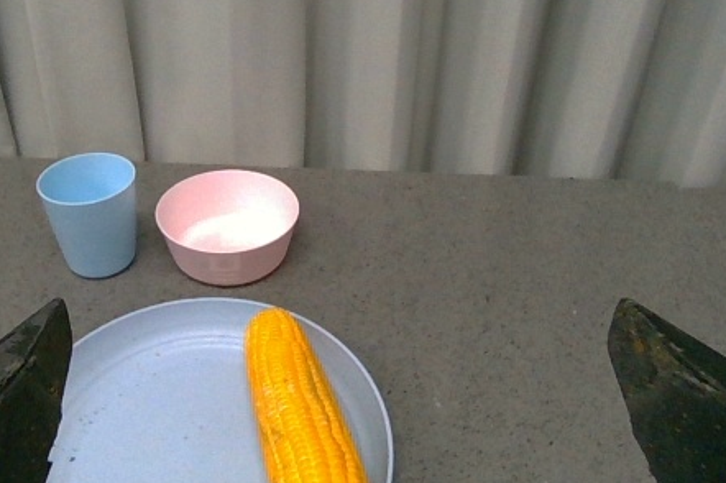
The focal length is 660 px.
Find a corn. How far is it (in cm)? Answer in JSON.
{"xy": [317, 480], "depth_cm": 33.0}
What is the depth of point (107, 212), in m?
0.501
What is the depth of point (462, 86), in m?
0.666
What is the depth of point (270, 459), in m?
0.354
